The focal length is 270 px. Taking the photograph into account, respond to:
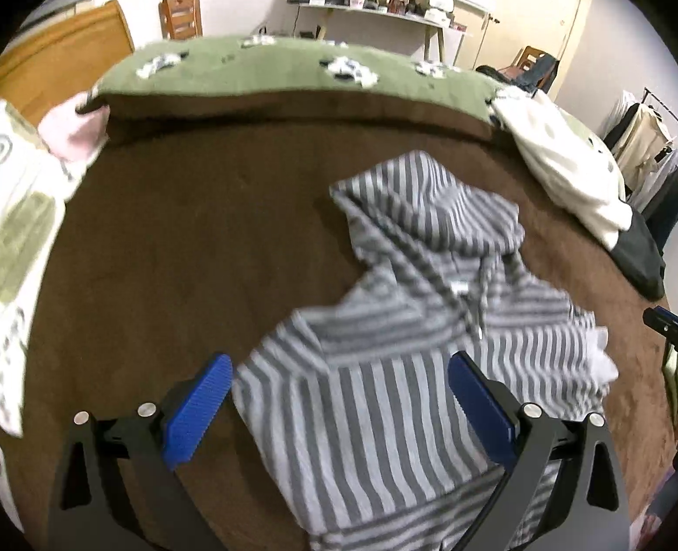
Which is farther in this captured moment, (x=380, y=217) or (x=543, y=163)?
(x=543, y=163)

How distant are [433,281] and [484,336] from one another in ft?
0.29

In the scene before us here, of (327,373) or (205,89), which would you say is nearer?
(327,373)

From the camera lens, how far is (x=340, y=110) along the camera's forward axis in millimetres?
460

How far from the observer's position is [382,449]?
0.19 metres

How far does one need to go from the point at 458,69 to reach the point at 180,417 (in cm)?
96.1

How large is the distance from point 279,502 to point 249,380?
0.12 meters

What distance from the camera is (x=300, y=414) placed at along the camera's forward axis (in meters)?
0.21

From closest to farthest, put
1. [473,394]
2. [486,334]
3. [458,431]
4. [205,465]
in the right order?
[473,394] → [205,465] → [458,431] → [486,334]

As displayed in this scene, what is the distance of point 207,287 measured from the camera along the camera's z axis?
0.888 feet

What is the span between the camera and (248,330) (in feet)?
0.83

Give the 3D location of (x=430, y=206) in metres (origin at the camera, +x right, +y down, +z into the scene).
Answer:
(0.119, -0.090, 0.330)

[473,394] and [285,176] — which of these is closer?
[473,394]

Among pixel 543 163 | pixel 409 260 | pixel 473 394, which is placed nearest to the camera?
pixel 473 394

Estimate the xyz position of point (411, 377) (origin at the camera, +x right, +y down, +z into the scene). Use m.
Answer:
(0.069, 0.095, 0.235)

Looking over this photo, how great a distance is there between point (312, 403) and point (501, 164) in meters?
0.60

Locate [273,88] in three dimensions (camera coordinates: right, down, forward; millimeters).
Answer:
(-122, -353, 407)

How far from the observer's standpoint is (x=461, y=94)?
1.544 ft

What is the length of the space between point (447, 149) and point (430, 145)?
0.04 metres

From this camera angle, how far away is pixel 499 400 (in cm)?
7.1

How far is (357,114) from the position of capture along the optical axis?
469 millimetres

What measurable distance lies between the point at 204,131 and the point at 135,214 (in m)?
0.23

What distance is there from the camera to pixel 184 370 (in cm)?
22.0
